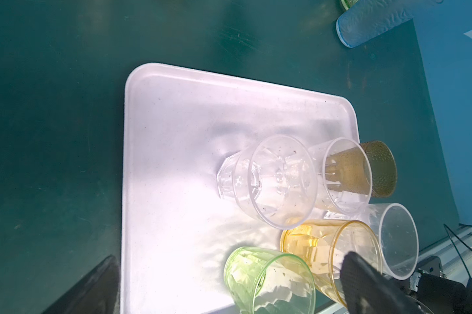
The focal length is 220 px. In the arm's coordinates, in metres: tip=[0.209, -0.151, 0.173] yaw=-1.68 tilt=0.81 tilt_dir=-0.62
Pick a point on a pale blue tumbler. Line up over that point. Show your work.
Pale blue tumbler: pixel (380, 13)
Going straight down, the gripper lands at: (159, 220)
Offset right in the image ≈ 0.322 m
Offset up in the image ≈ 0.293 m
Image right, in the arm's axes = (cos(yaw), sin(yaw)) = (cos(-1.68), sin(-1.68)) = (-0.109, -0.994)
Image up, in the arm's axes = (-sin(yaw), cos(yaw)) = (0.994, -0.109)
Move = offset right × image right + offset up × image up = 0.322 × (-0.109, -0.994) + 0.293 × (0.994, -0.109) = (0.256, -0.352) m
New position = tip + move = (0.209, -0.151) + (0.256, -0.352) = (0.465, -0.503) m
Length of the move = √(0.256² + (-0.352)²) = 0.435 m
Already lined up (within 0.02 m)? 0.435 ≥ 0.02, so no
